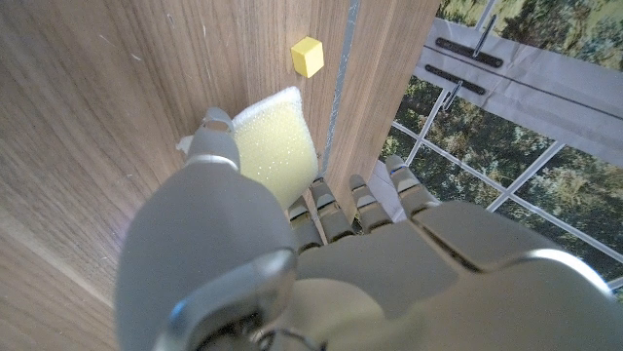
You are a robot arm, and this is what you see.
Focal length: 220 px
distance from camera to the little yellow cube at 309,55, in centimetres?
approx. 22.9 cm
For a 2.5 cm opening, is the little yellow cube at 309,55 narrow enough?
no
